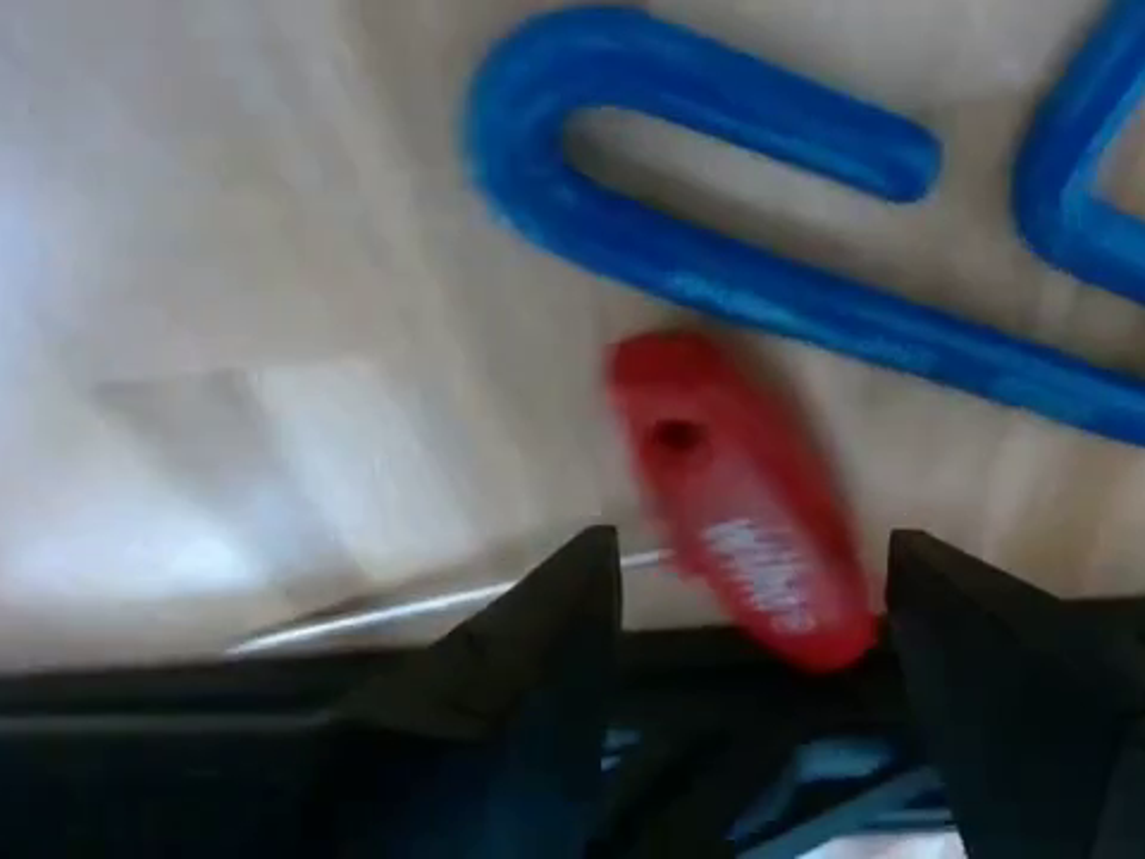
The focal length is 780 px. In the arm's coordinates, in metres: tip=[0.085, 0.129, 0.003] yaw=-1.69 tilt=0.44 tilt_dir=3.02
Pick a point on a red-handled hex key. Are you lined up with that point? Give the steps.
Red-handled hex key: pixel (735, 516)
Where the gripper would land: (756, 527)
Gap right in the image ≈ -0.003 m
Gap up in the image ≈ 0.003 m
Image right, in the arm's axes = (cos(yaw), sin(yaw)) = (cos(-1.69), sin(-1.69)) = (-0.119, -0.993)
Image up, in the arm's axes = (-sin(yaw), cos(yaw)) = (0.993, -0.119)
Move = gap right × image right + gap up × image up = -0.003 × (-0.119, -0.993) + 0.003 × (0.993, -0.119) = (0.003, 0.003) m
Target = tip + move = (0.085, 0.129) + (0.003, 0.003) = (0.088, 0.132) m
Distance to move = √(0.003² + 0.003²) = 0.004 m
Lined up (within 0.02 m)? 0.004 < 0.02, so yes
